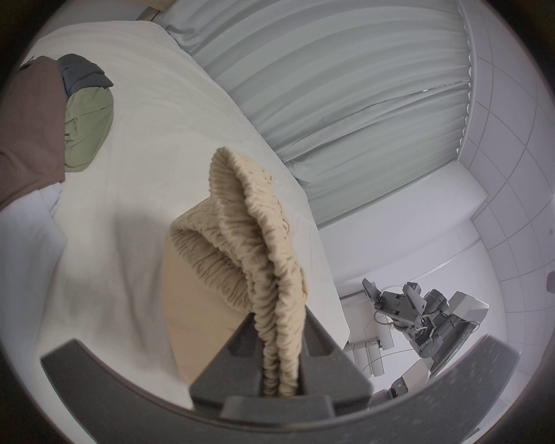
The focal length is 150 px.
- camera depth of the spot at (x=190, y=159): 29.6 cm
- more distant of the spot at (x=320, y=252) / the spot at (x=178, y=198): the spot at (x=320, y=252)
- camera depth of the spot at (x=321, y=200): 178.7 cm
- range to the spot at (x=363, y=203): 189.4 cm
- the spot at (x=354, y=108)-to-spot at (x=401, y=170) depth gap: 53.7 cm
